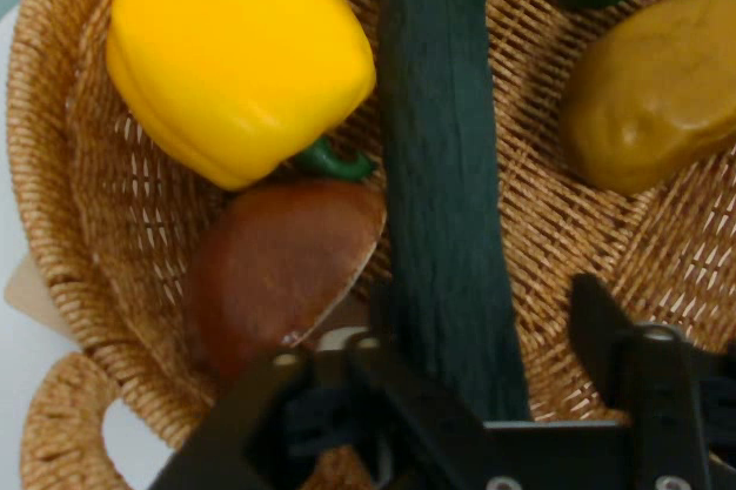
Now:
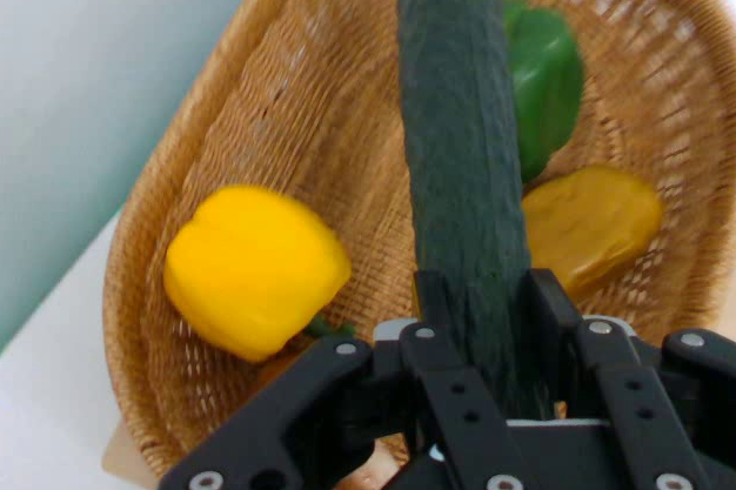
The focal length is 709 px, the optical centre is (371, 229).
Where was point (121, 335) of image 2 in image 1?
[33, 115]
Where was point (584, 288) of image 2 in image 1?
[692, 153]
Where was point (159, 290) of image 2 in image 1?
[99, 66]
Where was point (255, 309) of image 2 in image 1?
[238, 108]
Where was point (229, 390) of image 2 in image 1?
[187, 223]
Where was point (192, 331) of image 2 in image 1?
[143, 136]
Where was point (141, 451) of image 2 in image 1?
[49, 286]
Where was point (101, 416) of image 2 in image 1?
[10, 233]
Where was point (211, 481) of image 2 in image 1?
on the gripper
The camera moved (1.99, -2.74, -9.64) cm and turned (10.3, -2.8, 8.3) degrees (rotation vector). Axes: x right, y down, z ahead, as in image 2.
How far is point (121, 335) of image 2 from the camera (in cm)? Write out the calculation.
Match in image 1: (33, 115)
Lens distortion: small
With the camera's turn undone = (33, 115) rotated by (-10.3, 2.8, -8.3) degrees = (73, 290)
Shift in x = 73 - 121 = -48 px
Pixels from centre = 73 - 371 = -298 px
Depth = (focal length × move right - pixels from centre × move ahead) / shift = (709 × 1.99 - (-298) × (-9.64)) / (-48) = (1410.91 - 2872.72) / (-48) = -1461.81 / (-48) = 30.5 cm
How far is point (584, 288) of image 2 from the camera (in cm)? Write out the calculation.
Match in image 1: (692, 153)
Lens distortion: small
With the camera's turn undone = (692, 153) rotated by (-10.3, 2.8, -8.3) degrees = (726, 231)
Shift in x = 726 - 584 = 142 px
Pixels from centre = 726 - 371 = 355 px
Depth = (focal length × move right - pixels from centre × move ahead) / shift = (709 × 1.99 - 355 × (-9.64)) / 142 = (1410.91 - (-3422.2)) / 142 = 4833.11 / 142 = 34.0 cm
